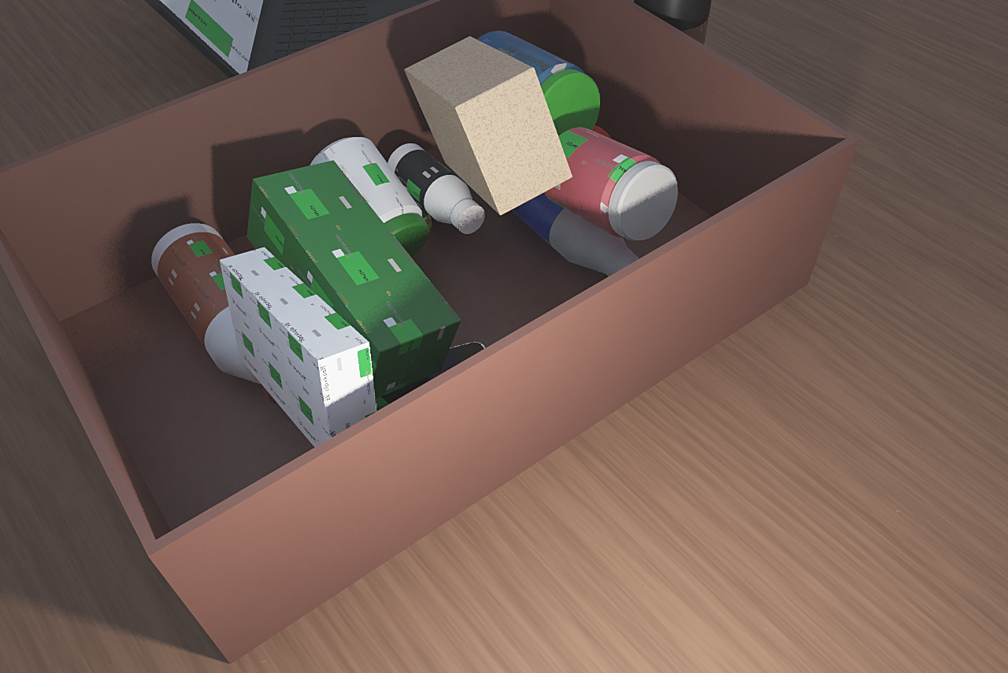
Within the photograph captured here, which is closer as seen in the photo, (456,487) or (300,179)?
(456,487)

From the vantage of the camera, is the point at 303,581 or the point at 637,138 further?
the point at 637,138

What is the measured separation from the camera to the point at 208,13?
102.5 cm

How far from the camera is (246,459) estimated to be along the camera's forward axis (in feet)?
2.339

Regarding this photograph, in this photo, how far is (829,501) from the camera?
26.72 inches

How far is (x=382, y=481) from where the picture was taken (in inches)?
22.79

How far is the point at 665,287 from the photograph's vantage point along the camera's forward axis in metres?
0.653

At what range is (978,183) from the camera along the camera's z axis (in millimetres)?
914

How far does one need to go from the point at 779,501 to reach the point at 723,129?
34.9cm

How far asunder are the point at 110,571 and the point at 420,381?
28.2 cm

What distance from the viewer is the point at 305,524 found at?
21.83 inches

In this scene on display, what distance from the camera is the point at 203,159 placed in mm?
802

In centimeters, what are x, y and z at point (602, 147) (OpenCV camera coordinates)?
(8.3, -16.1, 73.6)

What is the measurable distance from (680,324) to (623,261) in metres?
0.103

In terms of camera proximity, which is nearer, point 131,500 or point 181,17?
point 131,500

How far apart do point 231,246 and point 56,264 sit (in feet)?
0.535

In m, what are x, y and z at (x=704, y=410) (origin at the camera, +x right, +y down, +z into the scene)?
(0.171, 0.063, 0.737)
